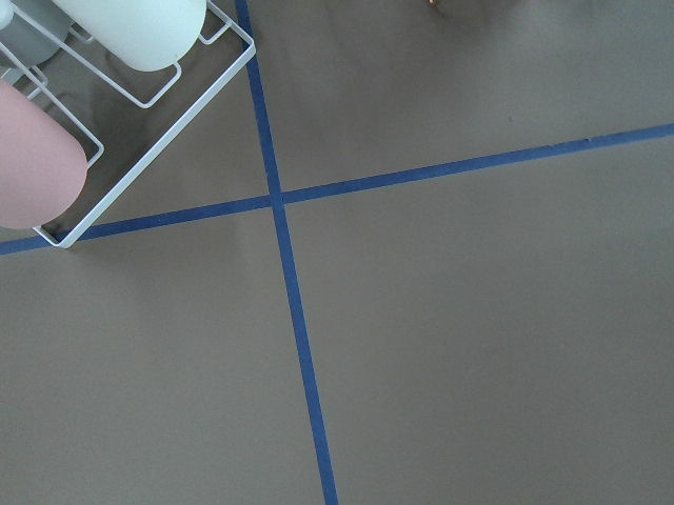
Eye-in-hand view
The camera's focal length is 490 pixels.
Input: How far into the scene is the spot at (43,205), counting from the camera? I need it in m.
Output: Roughly 0.314 metres.
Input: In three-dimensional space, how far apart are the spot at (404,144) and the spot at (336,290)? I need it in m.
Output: Roughly 0.133 metres.
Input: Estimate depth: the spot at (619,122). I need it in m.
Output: Roughly 0.412 metres.
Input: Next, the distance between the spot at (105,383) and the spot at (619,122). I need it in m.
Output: Roughly 0.469 metres.
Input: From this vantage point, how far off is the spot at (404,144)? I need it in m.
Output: Roughly 0.405 metres.
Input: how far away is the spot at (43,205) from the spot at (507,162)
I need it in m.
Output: Roughly 0.345 metres.
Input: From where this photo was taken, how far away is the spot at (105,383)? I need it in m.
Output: Roughly 0.379 metres.
